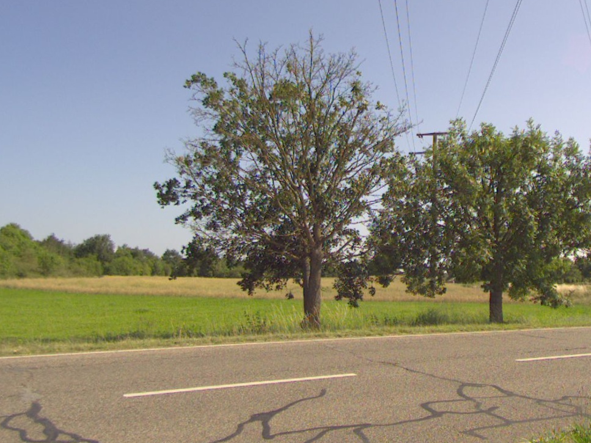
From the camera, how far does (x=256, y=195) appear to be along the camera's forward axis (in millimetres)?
16368

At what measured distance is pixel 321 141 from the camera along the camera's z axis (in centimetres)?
1443

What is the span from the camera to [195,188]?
13845 millimetres

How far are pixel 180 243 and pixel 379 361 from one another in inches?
290

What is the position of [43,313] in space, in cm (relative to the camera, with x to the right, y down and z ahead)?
(-1023, 364, 2515)

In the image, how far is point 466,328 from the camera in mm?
12796

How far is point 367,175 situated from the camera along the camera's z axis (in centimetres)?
1602

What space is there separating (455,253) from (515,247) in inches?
118

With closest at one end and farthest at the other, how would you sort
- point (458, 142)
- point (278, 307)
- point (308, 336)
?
point (308, 336) < point (458, 142) < point (278, 307)

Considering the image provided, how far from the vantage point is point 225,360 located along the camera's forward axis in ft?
27.9

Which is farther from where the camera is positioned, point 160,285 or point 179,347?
point 160,285

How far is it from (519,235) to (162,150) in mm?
9663

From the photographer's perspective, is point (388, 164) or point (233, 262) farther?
point (388, 164)

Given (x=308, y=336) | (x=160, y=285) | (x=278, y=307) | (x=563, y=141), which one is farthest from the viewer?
(x=160, y=285)

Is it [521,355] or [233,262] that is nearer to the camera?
[521,355]

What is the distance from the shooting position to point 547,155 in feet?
51.9

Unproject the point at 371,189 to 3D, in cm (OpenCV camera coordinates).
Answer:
(186, -75, 1460)

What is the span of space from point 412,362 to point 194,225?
631 centimetres

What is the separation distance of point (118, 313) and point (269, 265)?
11996mm

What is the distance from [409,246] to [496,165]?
5.23 m

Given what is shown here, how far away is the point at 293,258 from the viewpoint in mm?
16140

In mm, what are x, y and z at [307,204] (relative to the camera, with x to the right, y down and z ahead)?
(300, -402, 14949)

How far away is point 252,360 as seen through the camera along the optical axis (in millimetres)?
8528
